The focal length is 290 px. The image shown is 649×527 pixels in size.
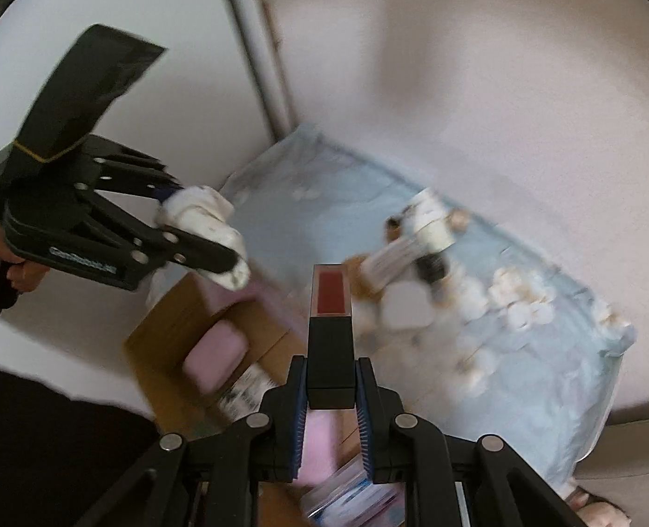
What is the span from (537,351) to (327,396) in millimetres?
321

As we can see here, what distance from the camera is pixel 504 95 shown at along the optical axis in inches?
8.95

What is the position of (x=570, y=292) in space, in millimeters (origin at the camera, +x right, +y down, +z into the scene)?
(340, 32, 288)

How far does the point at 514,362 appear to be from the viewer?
0.900 ft

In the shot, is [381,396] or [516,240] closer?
[381,396]

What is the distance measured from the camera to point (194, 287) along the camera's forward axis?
0.967ft

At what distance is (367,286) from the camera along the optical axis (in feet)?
1.128

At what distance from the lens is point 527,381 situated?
0.258m

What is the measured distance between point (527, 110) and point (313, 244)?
1.103ft

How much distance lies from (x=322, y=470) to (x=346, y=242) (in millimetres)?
299

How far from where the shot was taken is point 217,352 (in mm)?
319

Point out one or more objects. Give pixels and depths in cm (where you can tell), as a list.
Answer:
- black-and-red lipstick-like tube (330,328): 12.1 cm
- pink block (214,358): 31.6 cm
- clear packet (354,505)

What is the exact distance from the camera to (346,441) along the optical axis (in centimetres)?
27.0

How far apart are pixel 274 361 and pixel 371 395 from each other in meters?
0.258

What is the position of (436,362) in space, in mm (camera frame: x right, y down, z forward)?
(130, 114, 300)

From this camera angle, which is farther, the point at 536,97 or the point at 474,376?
the point at 474,376

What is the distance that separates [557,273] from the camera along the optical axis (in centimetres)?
30.5

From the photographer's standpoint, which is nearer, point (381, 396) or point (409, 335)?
point (381, 396)
